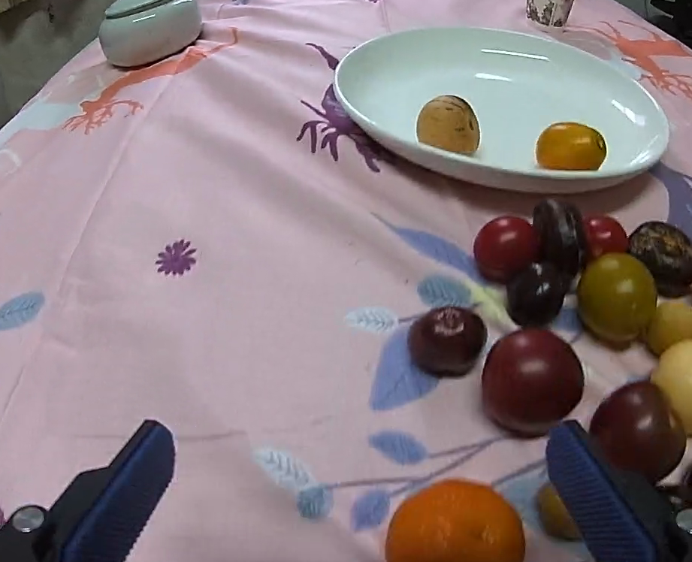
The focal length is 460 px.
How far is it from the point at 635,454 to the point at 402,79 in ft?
1.062

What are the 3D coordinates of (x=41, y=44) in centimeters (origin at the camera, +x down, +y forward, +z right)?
(-69.4, 100.3, -89.3)

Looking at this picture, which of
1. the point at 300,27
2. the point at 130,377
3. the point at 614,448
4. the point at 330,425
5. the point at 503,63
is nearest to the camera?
the point at 614,448

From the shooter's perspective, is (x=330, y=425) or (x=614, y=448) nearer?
(x=614, y=448)

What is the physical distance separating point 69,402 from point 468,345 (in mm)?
184

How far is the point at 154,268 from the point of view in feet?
0.799

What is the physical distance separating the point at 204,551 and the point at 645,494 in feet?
0.471

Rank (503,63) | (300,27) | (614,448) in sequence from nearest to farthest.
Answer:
(614,448) → (503,63) → (300,27)

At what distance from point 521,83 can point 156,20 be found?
416 mm

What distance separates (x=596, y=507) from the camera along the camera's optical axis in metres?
0.076

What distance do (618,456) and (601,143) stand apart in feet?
0.630

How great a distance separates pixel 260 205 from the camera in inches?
10.64

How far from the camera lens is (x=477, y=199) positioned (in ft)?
0.844

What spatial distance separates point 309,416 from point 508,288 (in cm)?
10.3

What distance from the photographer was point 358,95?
0.317 metres

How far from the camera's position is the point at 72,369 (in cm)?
20.1

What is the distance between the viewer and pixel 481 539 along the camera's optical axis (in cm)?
11.3

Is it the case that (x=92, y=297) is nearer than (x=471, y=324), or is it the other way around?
(x=471, y=324)

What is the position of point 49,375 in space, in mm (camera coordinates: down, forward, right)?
(47, 199, -152)

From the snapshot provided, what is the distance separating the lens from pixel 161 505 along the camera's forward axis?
15.5 centimetres

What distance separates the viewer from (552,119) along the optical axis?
1.034ft

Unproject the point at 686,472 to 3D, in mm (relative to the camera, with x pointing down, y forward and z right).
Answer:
(78, 139, 139)
